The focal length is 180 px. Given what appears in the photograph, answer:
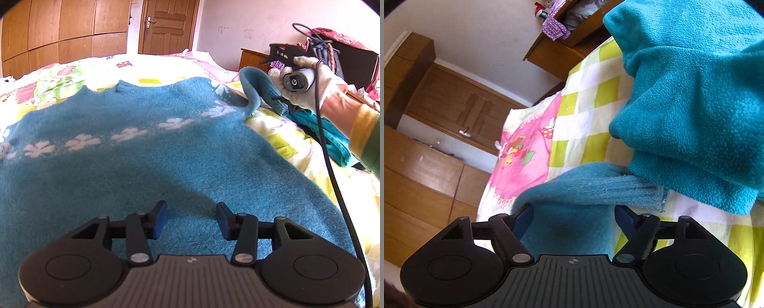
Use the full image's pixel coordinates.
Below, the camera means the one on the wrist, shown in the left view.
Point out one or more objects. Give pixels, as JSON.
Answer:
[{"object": "black cable", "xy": [333, 179]}]

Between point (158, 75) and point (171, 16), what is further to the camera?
point (171, 16)

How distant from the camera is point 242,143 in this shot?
23.9 centimetres

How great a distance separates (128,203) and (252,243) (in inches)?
4.50

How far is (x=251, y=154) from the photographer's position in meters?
0.22

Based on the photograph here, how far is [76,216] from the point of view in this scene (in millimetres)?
126

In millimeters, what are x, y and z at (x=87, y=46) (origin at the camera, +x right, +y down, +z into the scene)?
(-1157, -1317, 1370)

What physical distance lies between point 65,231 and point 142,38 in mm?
2757

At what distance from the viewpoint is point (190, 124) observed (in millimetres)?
252

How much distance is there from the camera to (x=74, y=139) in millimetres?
206

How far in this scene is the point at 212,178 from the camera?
18.4cm

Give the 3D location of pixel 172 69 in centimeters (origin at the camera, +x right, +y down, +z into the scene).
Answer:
(-5.7, -29.1, 48.2)

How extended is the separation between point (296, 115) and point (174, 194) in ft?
1.25

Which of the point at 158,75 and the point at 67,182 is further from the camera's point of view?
the point at 158,75

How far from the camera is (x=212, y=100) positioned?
32.2 cm

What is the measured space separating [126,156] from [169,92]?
198 mm

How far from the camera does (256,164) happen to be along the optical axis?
0.682 ft

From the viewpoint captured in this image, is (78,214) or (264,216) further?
(264,216)
